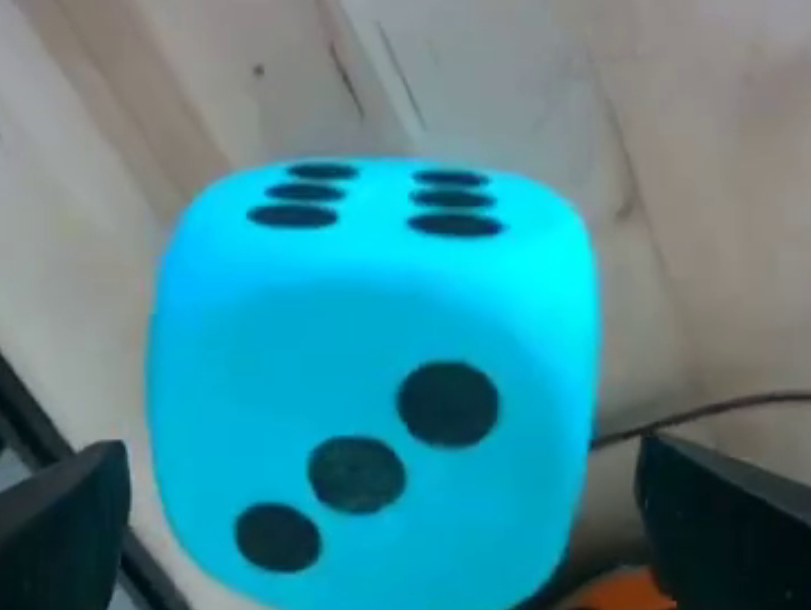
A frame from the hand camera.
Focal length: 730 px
**How far is the teal dotted die at (370,393) in front of your fingers, counting only the direction they point in cm?**
1.8 centimeters.

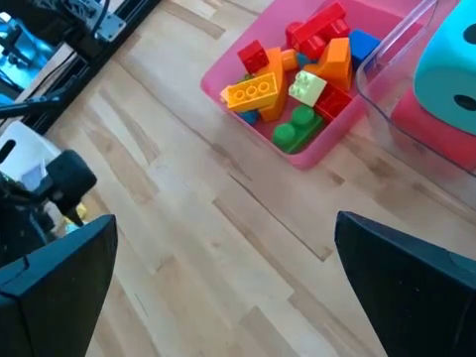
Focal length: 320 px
**How far is the teal black-dotted die at (473,68) in front of your fingers, counting only the direction they point?
A: 38.4 centimeters B: 12.2 centimeters C: 17.9 centimeters D: 26.2 centimeters**
B

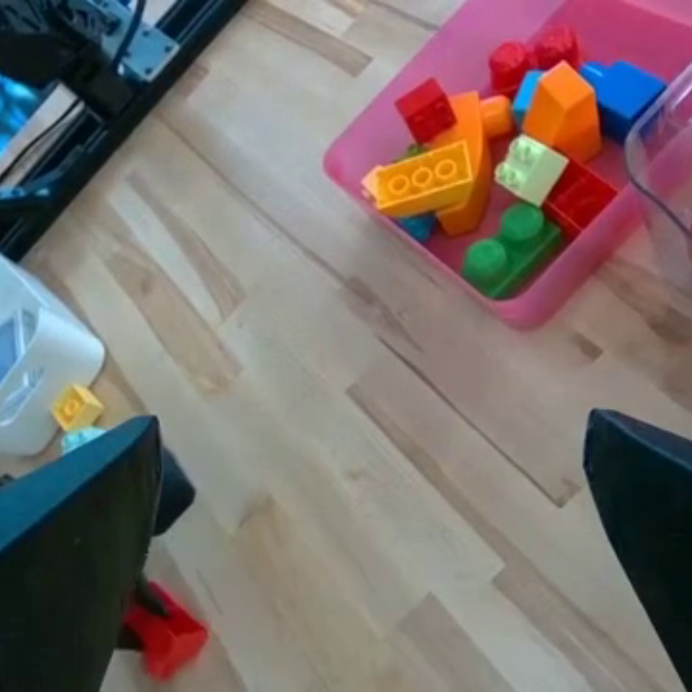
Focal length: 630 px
**How far is the pink tray at (554,289) in front of your fingers, counting only the direction they point?
A: 54.9 centimeters B: 26.3 centimeters C: 38.0 centimeters**
B

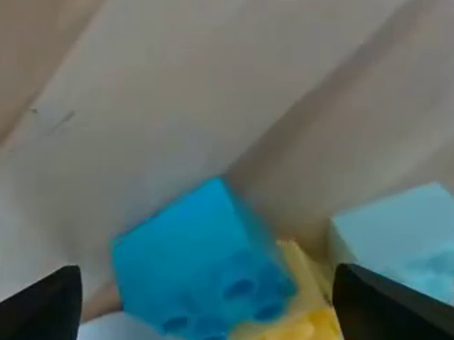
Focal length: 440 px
**How far is the pale teal brick at (408,241) in front of your fingers, counting only the direction they point in cm?**
0.6 centimeters.

